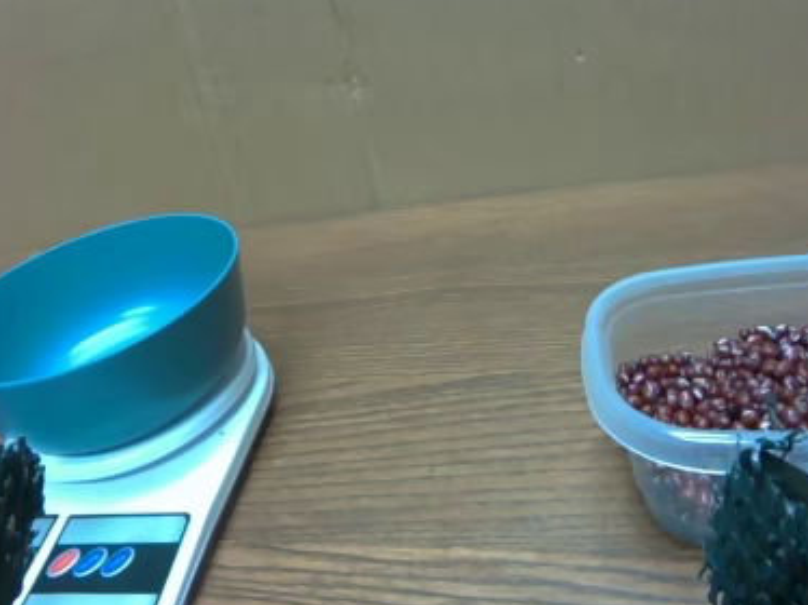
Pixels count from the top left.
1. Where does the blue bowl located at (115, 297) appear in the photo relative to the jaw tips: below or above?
The blue bowl located at (115, 297) appears above the jaw tips in the photo.
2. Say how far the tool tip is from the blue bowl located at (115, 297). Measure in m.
0.400 meters.
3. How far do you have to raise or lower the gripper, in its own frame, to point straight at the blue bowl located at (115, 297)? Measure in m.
You'd move 0.160 meters down.
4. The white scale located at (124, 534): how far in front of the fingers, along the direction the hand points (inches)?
Something like 6.4 inches.
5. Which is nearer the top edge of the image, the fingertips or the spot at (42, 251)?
The spot at (42, 251) is closer to the top edge than the fingertips.
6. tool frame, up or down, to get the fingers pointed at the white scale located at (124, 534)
The gripper should go down.
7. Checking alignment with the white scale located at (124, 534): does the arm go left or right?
Should be left.
